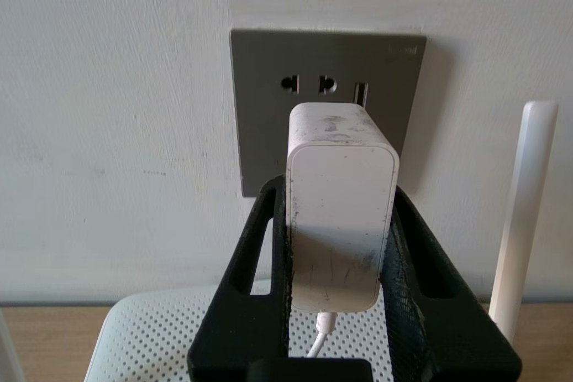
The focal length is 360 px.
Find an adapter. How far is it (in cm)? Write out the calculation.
Position in the image: (340, 182)
Endpoints: (286, 207), (391, 214)
Apparent span = sqrt((391 - 286)^2 + (214 - 207)^2) = 105 px
True span: about 2.9 cm
Depth = focal length * true span / apparent span = 360 * 2.9 / 105 = 9.9 cm
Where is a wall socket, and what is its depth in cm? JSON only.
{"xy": [267, 110], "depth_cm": 18.0}
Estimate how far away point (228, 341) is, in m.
0.069
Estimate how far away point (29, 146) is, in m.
0.194
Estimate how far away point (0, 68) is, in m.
0.170
